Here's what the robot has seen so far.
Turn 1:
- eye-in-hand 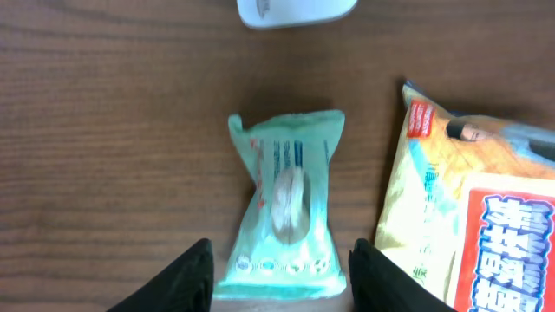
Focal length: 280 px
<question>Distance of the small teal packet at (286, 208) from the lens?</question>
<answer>~159 mm</answer>
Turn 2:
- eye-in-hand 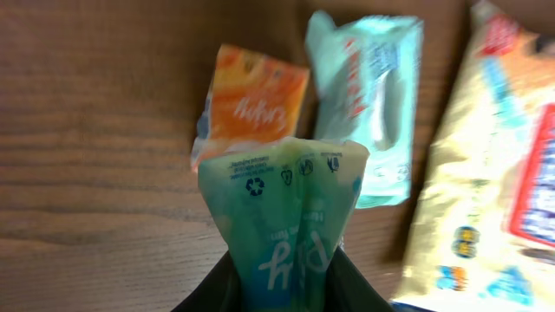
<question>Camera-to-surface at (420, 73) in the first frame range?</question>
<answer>~219 mm</answer>
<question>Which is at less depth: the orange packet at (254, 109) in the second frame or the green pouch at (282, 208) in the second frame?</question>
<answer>the green pouch</answer>
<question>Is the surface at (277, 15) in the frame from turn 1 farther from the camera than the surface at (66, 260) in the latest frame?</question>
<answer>yep</answer>
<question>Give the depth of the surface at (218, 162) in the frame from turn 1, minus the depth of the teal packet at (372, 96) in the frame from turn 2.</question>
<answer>50 mm</answer>
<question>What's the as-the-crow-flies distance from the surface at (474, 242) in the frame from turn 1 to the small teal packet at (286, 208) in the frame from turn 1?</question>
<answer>~106 mm</answer>
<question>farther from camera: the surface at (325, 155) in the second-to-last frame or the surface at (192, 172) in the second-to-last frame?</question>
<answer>the surface at (192, 172) in the second-to-last frame</answer>
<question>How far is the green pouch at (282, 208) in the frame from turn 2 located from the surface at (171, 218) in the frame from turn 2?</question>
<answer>~130 mm</answer>
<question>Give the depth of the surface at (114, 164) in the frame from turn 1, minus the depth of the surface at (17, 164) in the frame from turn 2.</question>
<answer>39 mm</answer>
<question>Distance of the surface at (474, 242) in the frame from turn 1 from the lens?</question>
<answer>~155 mm</answer>
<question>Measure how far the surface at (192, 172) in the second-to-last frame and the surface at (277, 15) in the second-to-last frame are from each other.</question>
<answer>~130 mm</answer>
